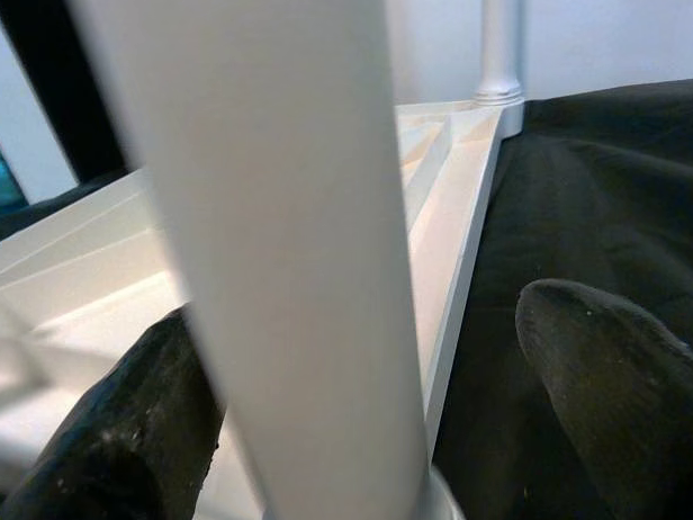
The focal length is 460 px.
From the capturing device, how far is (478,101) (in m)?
0.515

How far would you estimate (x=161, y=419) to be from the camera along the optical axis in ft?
0.211

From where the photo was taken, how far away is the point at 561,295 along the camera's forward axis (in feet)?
0.282

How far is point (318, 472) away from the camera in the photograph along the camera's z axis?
7.3 centimetres

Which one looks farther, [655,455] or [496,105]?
[496,105]

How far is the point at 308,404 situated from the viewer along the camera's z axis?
0.223 ft

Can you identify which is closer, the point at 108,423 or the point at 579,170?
the point at 108,423

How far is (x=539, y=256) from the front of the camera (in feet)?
0.901

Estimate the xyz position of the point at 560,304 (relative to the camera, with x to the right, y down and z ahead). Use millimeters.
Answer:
(40, 8, 84)

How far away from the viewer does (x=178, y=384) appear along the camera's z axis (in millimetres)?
67

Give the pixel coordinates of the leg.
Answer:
(287, 249)

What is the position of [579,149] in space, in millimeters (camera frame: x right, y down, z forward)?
(233, -111, 453)

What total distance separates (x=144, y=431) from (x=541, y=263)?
0.248 meters

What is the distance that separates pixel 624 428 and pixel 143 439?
2.70 inches

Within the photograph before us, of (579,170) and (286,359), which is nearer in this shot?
(286,359)

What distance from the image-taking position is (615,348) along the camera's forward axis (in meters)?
0.070

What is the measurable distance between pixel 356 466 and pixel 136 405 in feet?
0.118
